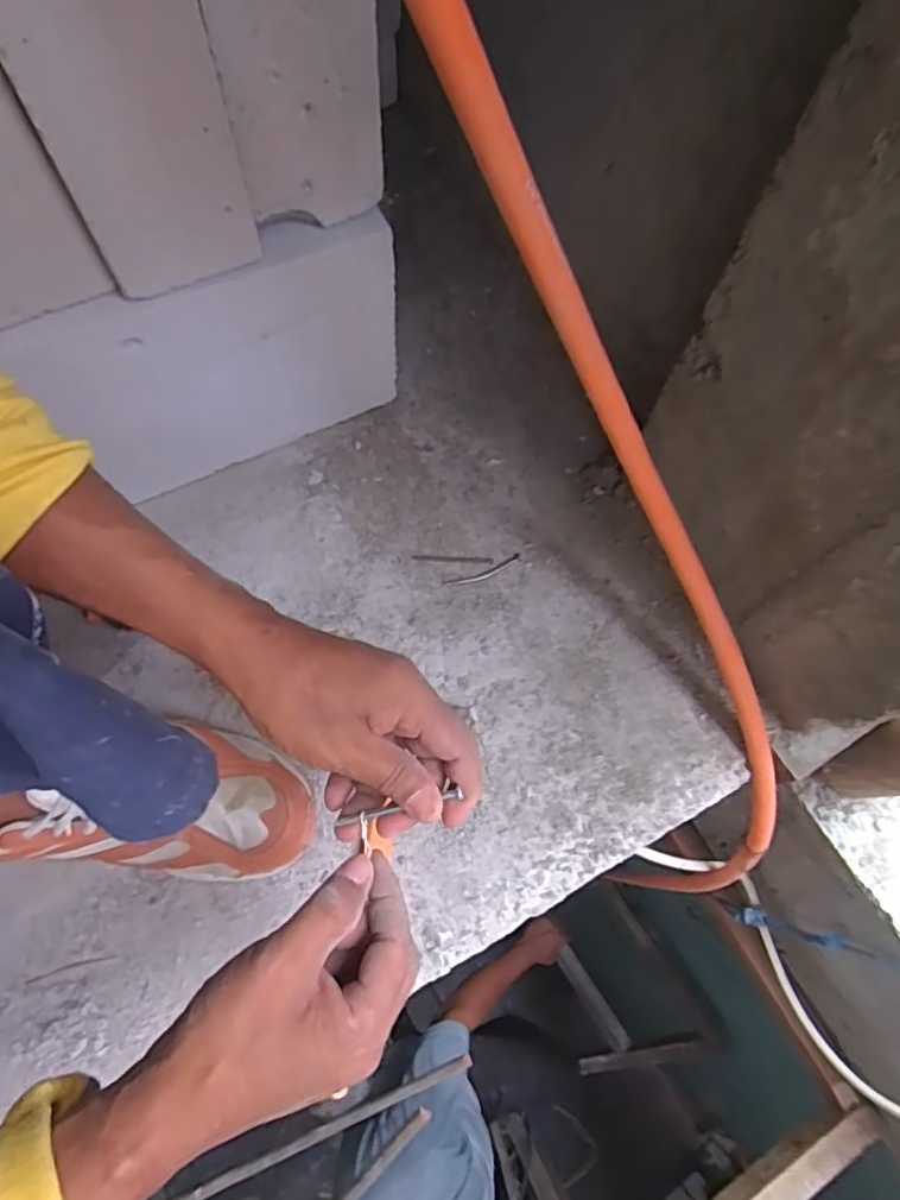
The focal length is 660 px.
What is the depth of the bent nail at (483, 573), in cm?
61.6
